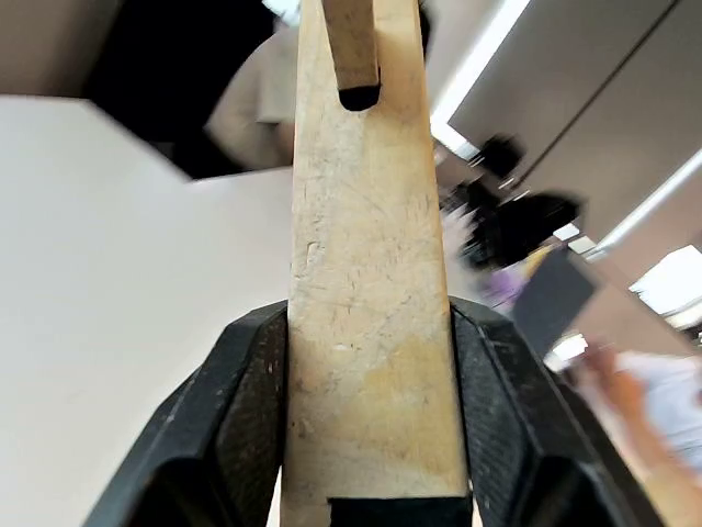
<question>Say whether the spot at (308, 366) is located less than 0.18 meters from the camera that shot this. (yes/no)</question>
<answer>Yes.</answer>
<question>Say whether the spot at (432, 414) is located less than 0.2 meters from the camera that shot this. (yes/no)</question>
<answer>Yes.</answer>
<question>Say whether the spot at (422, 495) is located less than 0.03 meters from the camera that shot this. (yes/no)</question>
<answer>No.</answer>
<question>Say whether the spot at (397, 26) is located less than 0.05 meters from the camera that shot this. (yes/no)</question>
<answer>No.</answer>
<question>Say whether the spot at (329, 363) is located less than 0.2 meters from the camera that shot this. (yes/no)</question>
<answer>Yes.</answer>
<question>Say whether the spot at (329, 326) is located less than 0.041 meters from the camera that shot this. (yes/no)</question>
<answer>No.</answer>
